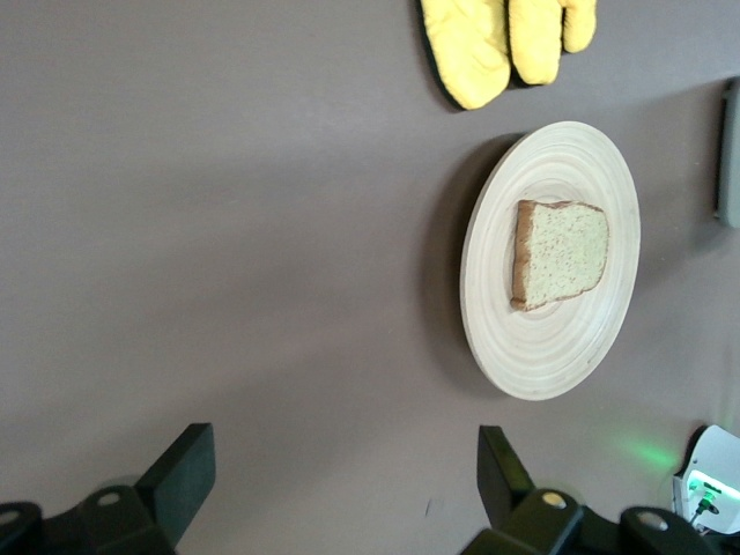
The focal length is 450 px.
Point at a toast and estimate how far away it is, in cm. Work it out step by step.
Pixel: (561, 252)
Opposite edges: (557, 301), (563, 201)
Size in pixels = √((563 − 557)² + (301 − 201)²) = 100 px
Physical size ≈ 10.9 cm
Distance = focal length × physical size / size in pixels = 450 × 10.9 / 100 = 49.0 cm
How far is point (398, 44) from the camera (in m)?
0.374
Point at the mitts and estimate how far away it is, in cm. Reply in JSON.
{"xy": [496, 41], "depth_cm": 41.3}
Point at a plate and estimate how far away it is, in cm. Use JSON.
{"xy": [509, 337], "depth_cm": 47.8}
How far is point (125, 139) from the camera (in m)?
0.276
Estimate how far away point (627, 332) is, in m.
0.663
